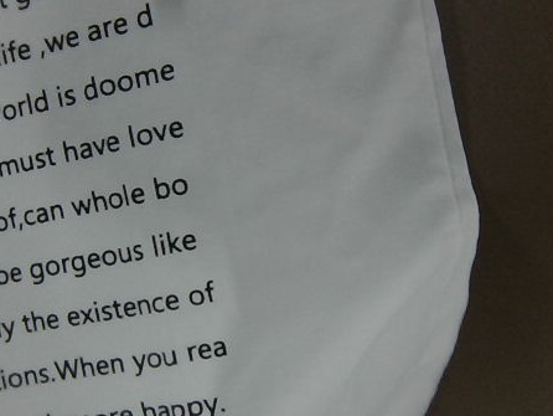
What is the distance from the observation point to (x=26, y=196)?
245mm

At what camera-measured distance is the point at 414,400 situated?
8.17 inches

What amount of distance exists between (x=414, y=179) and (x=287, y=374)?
92 millimetres

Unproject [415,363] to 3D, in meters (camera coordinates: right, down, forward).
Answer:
(0.051, 0.057, 0.209)

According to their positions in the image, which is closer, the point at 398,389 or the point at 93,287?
the point at 398,389

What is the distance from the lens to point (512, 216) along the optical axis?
0.687 ft

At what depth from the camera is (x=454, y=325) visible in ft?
0.69

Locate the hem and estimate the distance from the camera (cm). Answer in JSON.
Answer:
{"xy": [456, 147], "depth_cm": 21.0}

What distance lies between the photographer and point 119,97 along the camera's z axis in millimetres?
234

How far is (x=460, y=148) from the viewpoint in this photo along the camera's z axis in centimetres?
21.0

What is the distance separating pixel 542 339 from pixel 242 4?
170 millimetres

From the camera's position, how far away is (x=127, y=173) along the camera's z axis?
9.27 inches

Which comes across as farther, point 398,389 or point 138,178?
point 138,178

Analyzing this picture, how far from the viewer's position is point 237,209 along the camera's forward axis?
0.747ft

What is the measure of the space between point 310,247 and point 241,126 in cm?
5.5

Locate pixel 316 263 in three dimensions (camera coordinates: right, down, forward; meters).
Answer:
(0.016, 0.022, 0.223)

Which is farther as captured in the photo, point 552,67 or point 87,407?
point 87,407

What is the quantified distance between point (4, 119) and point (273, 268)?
131 mm
